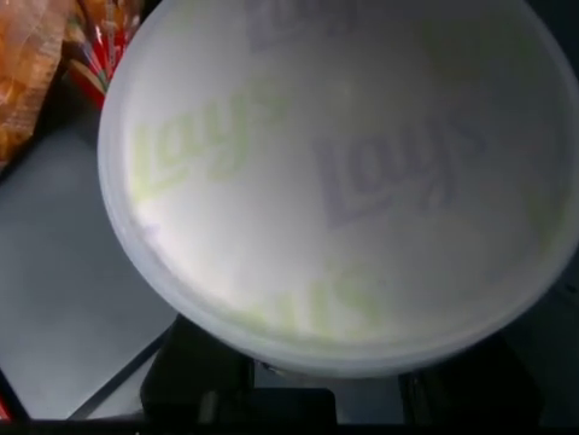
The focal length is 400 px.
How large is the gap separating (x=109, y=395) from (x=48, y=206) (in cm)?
15.0

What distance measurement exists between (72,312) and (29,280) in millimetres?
42

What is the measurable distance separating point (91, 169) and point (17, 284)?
9.9cm

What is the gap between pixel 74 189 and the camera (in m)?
0.311

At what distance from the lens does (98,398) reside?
0.815ft

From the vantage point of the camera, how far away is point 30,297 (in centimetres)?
27.5

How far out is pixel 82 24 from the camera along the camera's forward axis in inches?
10.87

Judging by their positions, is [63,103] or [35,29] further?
[63,103]

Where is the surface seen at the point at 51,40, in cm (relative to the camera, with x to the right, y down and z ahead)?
(-15.6, -11.6, 26.2)

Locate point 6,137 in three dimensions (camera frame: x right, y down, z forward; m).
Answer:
(-0.213, -0.060, 0.300)

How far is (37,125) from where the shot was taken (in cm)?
33.3

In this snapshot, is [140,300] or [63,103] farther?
[63,103]

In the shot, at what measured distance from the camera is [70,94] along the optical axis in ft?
1.121

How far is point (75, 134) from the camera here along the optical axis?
33.0 cm

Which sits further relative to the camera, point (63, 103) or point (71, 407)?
point (63, 103)

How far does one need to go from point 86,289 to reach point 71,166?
0.106 m

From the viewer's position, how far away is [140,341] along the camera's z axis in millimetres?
262

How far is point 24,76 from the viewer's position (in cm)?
27.0

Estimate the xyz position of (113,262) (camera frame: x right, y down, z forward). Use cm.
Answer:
(-12.5, 3.2, 28.5)

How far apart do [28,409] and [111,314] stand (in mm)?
70
